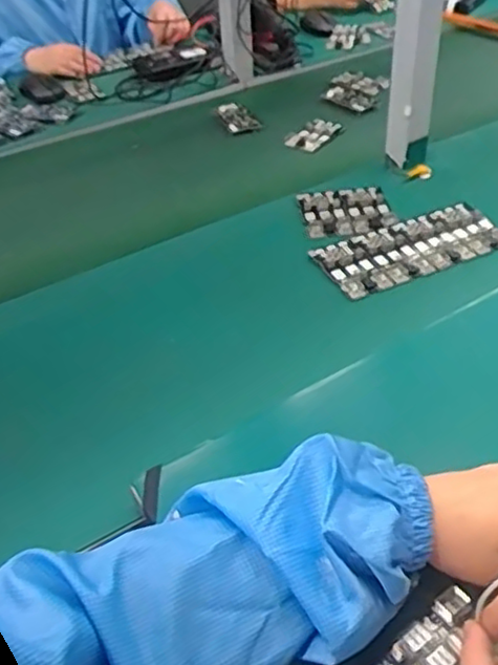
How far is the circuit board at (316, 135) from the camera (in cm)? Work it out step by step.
Endpoints: (283, 144), (342, 126)
True size ≈ 9.7 cm
Apparent size = √((342 - 283)² + (144 - 126)²) = 62 px
Focal length ≈ 680 px
Depth = focal length · true size / apparent size = 680 · 9.7 / 62 = 106.4 cm
